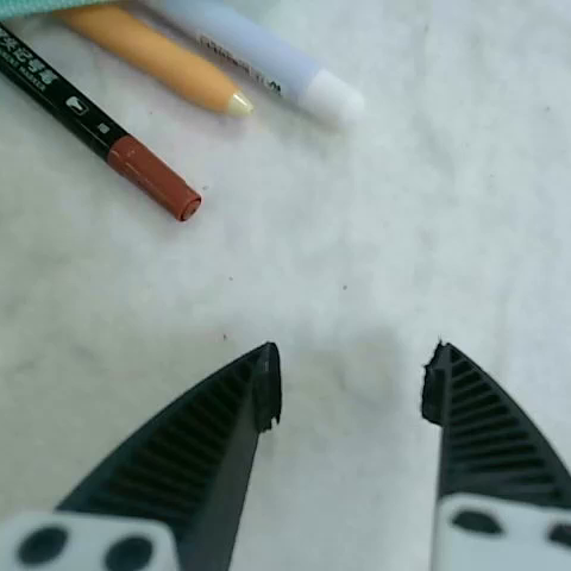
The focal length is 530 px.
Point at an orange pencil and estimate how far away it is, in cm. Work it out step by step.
Pixel: (157, 58)
Endpoints: (146, 73), (167, 38)
Size in pixels = √((167 - 146)² + (73 - 38)²) = 41 px
Real size ≈ 1.2 cm
Depth = focal length · real size / size in pixels = 530 · 1.2 / 41 = 15.5 cm
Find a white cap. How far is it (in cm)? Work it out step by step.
Pixel: (331, 99)
Endpoints: (309, 85), (356, 118)
Size in pixels = √((356 - 309)² + (118 - 85)²) = 57 px
Real size ≈ 1.7 cm
Depth = focal length · real size / size in pixels = 530 · 1.7 / 57 = 15.8 cm
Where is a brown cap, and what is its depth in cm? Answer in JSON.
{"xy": [156, 177], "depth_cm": 15.4}
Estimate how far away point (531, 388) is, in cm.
15.8
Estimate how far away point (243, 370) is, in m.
0.124
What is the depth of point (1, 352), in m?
0.152
